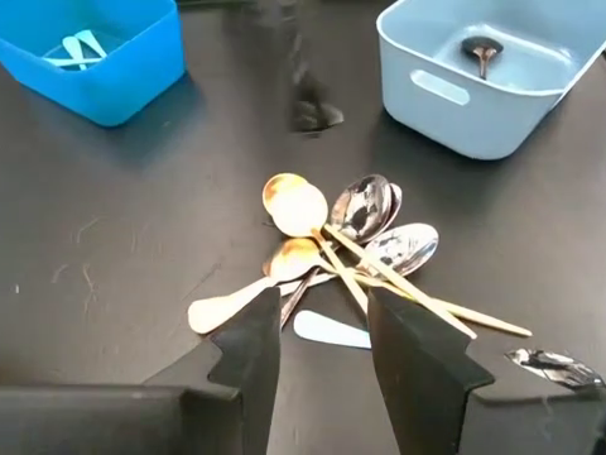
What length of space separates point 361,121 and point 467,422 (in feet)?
1.077

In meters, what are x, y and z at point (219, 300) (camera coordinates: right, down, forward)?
(-0.054, 0.047, 0.261)

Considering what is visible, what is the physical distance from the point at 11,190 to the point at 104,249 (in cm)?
11.7

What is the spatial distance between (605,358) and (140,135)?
379 mm

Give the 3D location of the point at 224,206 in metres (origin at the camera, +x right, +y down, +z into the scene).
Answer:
(-0.061, -0.016, 0.314)

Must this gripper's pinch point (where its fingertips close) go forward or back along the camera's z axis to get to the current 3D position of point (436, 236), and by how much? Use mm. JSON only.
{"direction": "forward", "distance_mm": 149}

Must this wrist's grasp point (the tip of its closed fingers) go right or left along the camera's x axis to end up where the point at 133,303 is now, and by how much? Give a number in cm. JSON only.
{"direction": "left", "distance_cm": 11.9}

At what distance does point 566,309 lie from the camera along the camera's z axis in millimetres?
258

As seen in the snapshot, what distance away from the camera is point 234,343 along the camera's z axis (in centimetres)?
7.1

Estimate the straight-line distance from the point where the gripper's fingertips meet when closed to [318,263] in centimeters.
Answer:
16.0

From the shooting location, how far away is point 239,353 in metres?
0.067

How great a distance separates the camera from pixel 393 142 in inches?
13.75

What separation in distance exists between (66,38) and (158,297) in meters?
0.360

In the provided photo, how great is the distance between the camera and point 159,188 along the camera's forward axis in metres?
0.327

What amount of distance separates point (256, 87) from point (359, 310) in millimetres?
246

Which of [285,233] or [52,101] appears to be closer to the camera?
[285,233]

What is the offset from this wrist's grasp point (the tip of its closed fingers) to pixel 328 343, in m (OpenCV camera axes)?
(0.010, 0.050, 0.138)

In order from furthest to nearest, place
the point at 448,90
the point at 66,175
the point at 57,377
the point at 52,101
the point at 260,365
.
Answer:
the point at 52,101, the point at 66,175, the point at 448,90, the point at 57,377, the point at 260,365

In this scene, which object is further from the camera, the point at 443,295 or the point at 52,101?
the point at 52,101

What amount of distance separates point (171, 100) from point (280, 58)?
0.120m

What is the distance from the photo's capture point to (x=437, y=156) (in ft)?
1.109

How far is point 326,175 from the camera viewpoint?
0.330 meters

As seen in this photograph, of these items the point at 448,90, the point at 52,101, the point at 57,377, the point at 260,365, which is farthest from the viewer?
the point at 52,101

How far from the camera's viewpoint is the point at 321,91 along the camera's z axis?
38.9 centimetres

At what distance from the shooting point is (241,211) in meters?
0.311

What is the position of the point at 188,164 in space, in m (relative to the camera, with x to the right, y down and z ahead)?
(-0.097, -0.053, 0.341)

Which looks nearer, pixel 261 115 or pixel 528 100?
pixel 528 100
